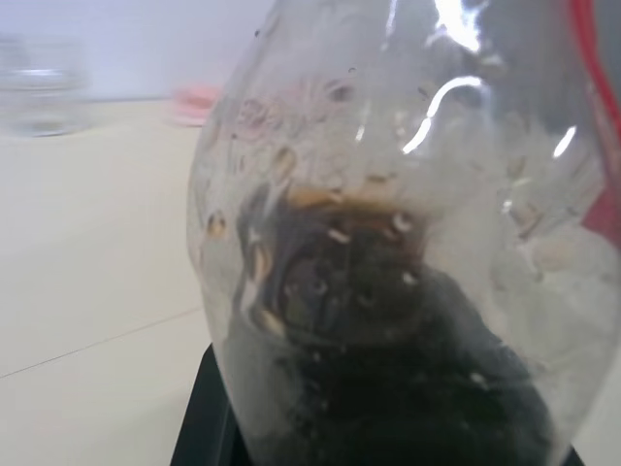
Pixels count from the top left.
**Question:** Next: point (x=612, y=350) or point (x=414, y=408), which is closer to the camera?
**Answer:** Point (x=414, y=408)

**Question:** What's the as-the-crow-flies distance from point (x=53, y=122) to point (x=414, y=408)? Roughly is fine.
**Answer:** 47 centimeters

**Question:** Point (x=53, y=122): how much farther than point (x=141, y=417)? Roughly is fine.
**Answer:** 26 centimeters

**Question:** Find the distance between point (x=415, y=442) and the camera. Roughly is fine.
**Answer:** 7 centimeters

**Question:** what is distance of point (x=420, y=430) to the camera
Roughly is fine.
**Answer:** 6 centimeters

